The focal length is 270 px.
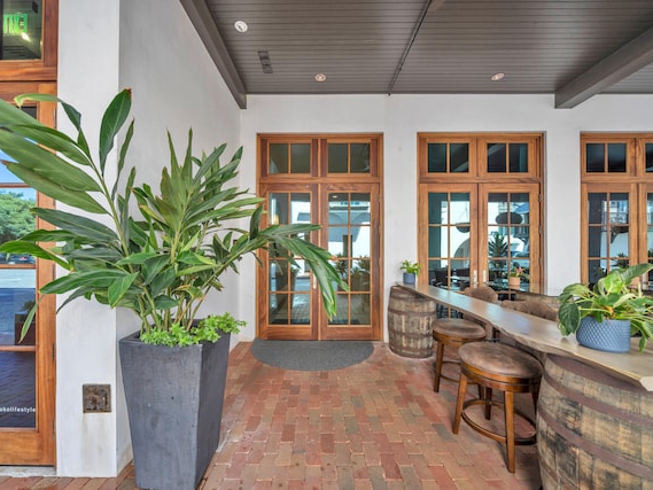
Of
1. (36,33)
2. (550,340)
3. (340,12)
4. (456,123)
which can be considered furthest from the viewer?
(456,123)

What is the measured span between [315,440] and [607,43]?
475cm

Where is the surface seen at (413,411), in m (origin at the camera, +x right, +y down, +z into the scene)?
(0.70, 1.34, 2.19)

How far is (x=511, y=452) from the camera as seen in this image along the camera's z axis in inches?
63.8

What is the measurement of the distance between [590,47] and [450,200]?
209 cm

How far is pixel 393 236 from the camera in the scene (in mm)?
3800

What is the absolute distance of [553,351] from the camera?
1235 mm

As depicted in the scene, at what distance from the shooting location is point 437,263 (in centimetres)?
394

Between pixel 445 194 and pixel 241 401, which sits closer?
pixel 241 401

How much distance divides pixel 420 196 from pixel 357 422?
2.97m

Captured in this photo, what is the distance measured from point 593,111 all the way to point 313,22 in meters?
4.06

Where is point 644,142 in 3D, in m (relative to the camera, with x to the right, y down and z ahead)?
(4.50, -1.44, 3.85)

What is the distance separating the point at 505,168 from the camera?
3902mm

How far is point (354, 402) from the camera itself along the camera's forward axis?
90.7 inches

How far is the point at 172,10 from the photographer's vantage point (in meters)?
2.16

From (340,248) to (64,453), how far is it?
3.13 meters

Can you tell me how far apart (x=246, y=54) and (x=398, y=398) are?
3.88 meters

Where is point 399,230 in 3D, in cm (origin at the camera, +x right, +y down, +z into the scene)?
(103, -21, 380)

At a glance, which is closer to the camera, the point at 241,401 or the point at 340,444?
the point at 340,444

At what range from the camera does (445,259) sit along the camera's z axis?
12.9 feet

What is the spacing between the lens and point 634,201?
3.83 meters

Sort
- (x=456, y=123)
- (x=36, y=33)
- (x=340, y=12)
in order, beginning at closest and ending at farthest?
(x=36, y=33) → (x=340, y=12) → (x=456, y=123)

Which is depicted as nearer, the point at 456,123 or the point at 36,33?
the point at 36,33
